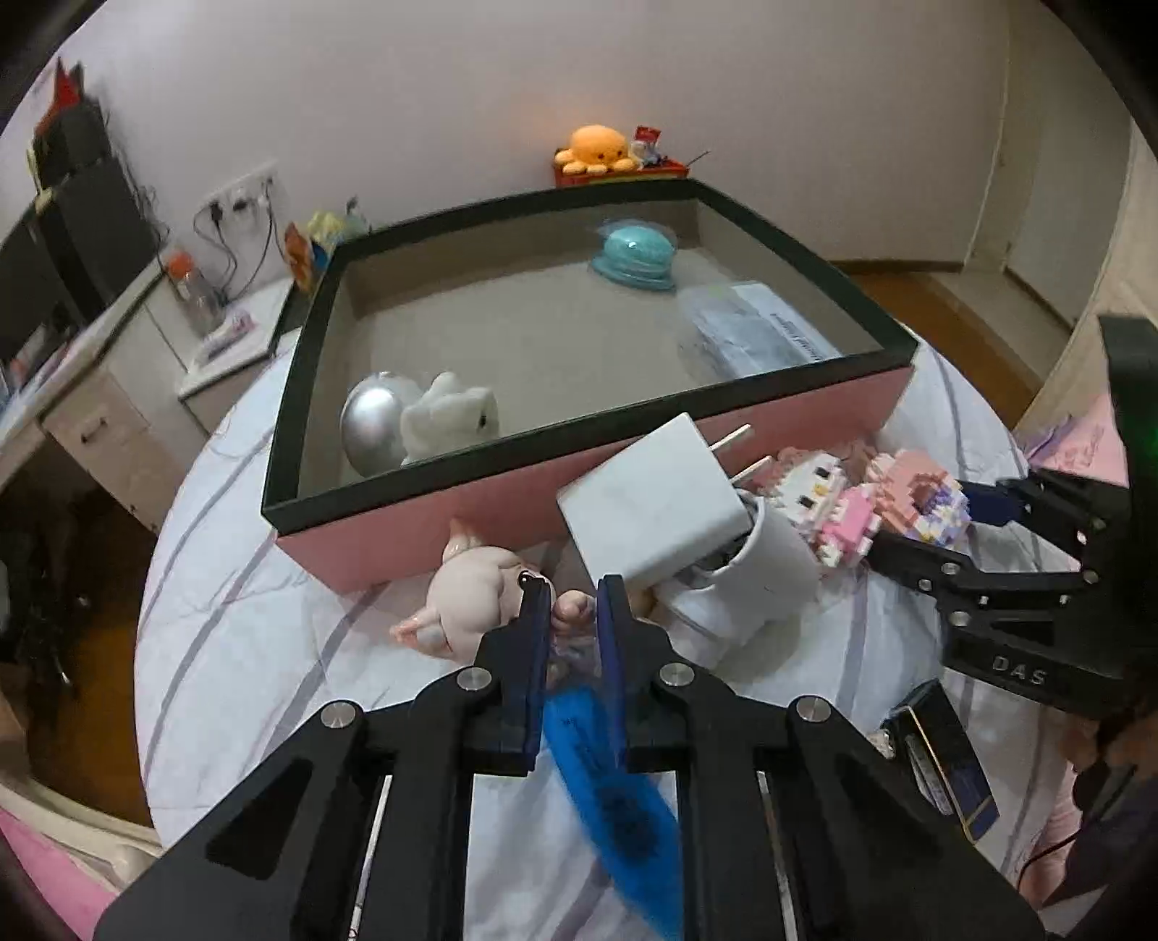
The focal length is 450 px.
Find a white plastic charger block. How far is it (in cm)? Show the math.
Position in the image: (661, 504)
Opposite edges: (578, 551), (722, 468)
Size in pixels = sqrt((722 - 578)**2 + (551 - 468)**2) = 166 px
Physical size ~ 5.1 cm
Distance from the camera = focal length * physical size / size in pixels = 450 * 5.1 / 166 = 13.8 cm
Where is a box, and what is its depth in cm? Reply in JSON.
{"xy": [492, 292], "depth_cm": 29.0}
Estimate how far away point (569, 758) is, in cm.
11.9
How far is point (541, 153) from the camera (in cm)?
101.0
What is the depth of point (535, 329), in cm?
25.8
